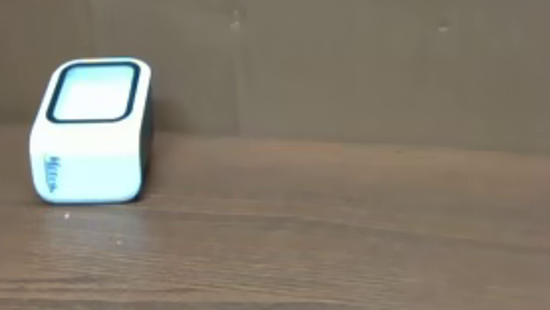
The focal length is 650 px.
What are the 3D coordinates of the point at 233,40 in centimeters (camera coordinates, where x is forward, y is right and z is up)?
(62.0, -4.0, 11.0)

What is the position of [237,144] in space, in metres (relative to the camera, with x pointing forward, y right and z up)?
(0.638, -0.037, 0.011)

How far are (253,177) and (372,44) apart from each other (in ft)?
0.539

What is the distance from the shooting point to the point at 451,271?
17.20 inches

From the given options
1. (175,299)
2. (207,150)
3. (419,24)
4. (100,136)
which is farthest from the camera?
(207,150)

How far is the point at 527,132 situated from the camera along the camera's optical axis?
594mm

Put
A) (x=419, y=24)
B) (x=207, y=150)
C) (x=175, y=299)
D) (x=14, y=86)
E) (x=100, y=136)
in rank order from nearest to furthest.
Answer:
(x=175, y=299) < (x=100, y=136) < (x=419, y=24) < (x=207, y=150) < (x=14, y=86)

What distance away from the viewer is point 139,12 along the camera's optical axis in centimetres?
62.9

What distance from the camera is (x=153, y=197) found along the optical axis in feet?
1.777

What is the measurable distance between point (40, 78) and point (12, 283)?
1.022ft

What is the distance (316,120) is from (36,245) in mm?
288

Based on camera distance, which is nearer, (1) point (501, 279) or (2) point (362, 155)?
(1) point (501, 279)

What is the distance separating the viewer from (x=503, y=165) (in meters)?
0.578

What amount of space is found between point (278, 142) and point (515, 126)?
0.731ft

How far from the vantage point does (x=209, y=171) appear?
0.583 m

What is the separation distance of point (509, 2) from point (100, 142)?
0.362 metres

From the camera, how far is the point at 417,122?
61.4 cm

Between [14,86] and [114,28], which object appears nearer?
[114,28]

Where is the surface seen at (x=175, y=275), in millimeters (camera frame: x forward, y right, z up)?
(439, -68, -82)

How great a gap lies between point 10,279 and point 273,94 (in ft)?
0.990

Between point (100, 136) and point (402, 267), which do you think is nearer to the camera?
point (402, 267)

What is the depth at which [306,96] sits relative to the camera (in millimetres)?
628

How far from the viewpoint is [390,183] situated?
555 mm
